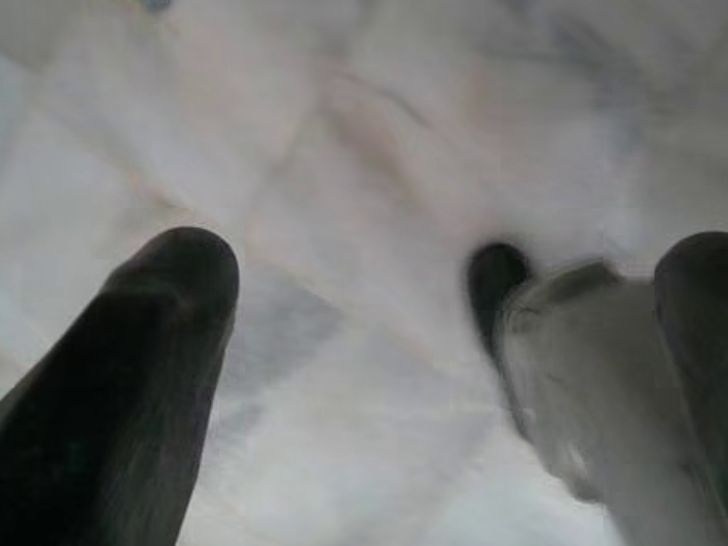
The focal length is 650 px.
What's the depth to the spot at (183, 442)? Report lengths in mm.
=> 79 mm
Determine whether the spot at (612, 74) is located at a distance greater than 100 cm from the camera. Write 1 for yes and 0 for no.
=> 0
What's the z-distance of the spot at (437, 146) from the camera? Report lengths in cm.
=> 57.9 cm
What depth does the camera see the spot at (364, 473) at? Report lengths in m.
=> 0.626 m
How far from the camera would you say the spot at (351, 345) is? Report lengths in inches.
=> 24.1 in
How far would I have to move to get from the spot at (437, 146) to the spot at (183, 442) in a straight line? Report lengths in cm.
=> 52.4 cm
